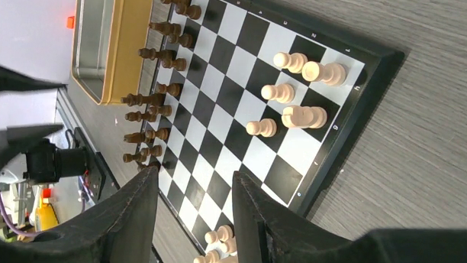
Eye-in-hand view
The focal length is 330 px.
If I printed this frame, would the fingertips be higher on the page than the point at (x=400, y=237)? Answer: Yes.
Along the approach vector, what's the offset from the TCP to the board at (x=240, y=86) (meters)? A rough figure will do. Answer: About 0.16 m, forward only.
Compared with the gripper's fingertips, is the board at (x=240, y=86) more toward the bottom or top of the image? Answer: The board at (x=240, y=86) is nearer the top of the image than the gripper's fingertips.
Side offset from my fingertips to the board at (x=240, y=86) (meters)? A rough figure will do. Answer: Roughly 0.04 m to the right for the board at (x=240, y=86).
